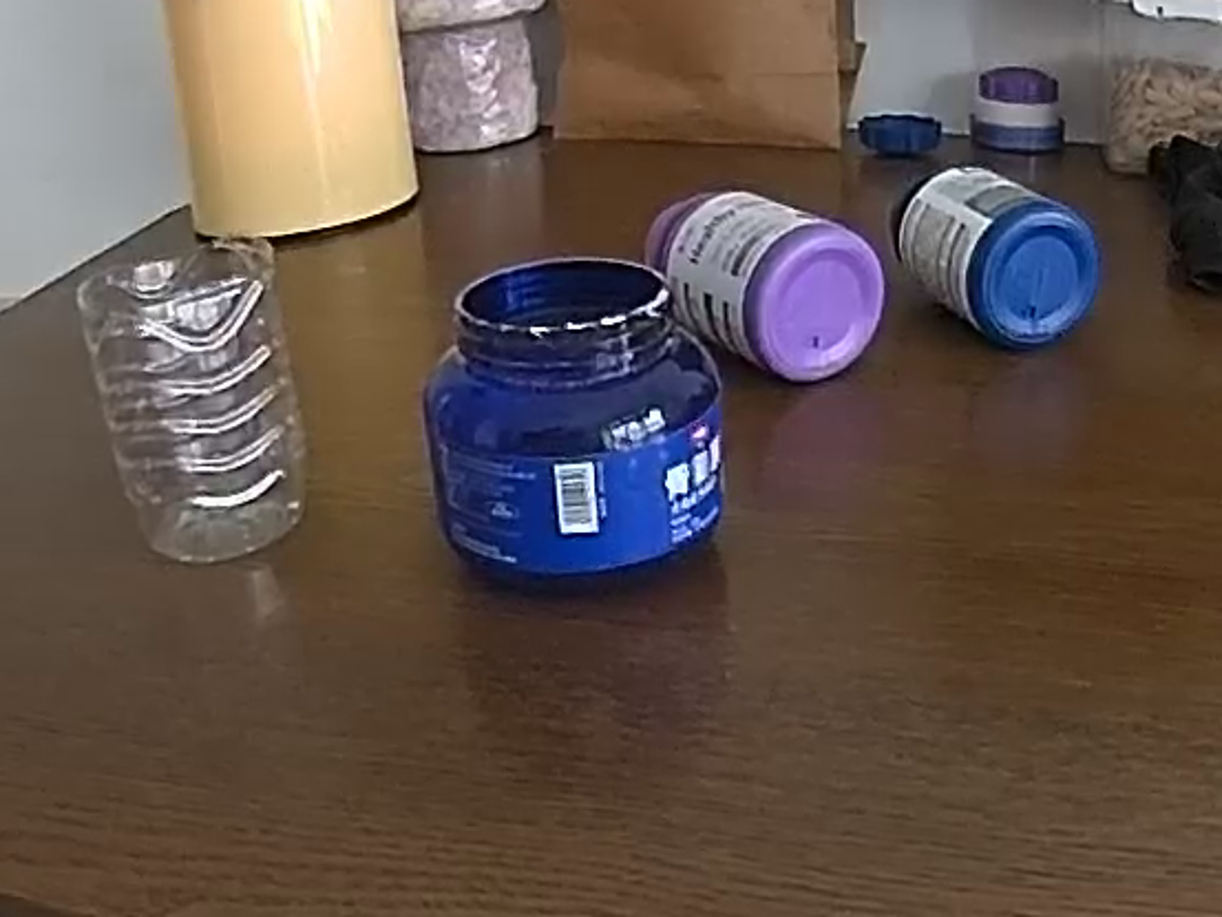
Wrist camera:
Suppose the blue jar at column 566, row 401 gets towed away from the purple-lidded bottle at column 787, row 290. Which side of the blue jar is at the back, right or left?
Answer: right
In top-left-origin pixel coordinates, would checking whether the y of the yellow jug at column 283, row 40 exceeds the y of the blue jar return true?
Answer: no
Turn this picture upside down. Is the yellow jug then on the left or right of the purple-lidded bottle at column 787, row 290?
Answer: right
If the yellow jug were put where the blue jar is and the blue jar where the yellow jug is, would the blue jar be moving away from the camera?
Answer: yes
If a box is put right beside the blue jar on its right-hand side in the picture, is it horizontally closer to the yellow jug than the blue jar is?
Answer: no
